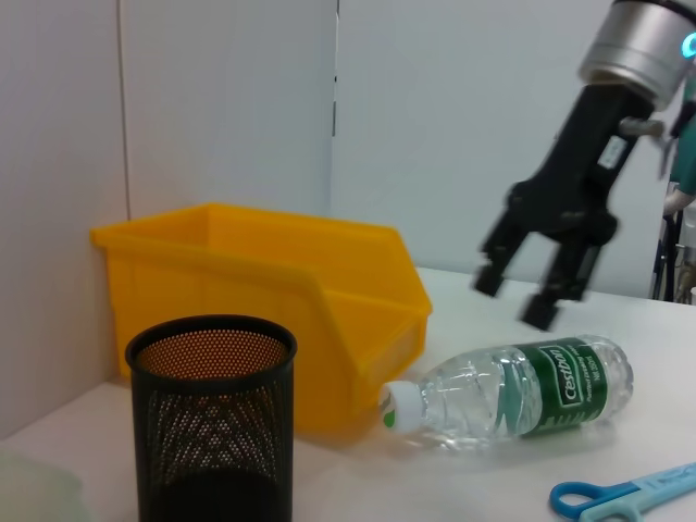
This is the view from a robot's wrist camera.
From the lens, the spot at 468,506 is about 377 millimetres away.
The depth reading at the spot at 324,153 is 841 millimetres.
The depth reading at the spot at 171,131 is 539 millimetres.
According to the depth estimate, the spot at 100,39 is 453 millimetres from the camera.
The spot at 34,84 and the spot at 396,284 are 284 millimetres apart.
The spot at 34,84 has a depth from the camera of 409 millimetres.
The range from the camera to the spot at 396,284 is 517 millimetres.
